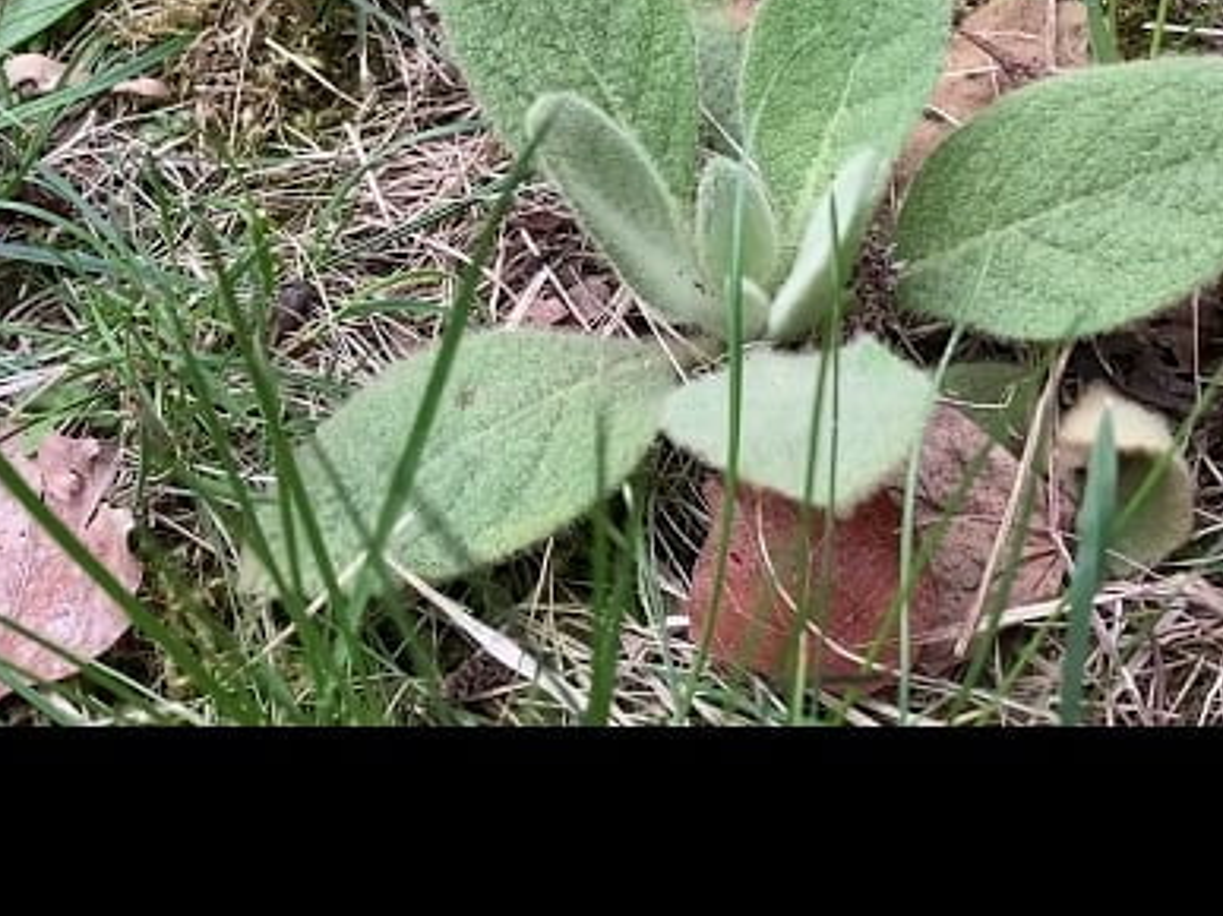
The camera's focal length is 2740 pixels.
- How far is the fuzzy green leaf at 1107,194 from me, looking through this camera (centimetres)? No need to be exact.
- It's about 56 cm away.
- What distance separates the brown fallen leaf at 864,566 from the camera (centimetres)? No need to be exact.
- That's 54 cm.
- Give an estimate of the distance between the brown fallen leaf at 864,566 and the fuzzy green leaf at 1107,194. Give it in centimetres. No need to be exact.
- Just about 9 cm.
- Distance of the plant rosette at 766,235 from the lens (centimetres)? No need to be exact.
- The plant rosette at 766,235 sits about 57 cm away.
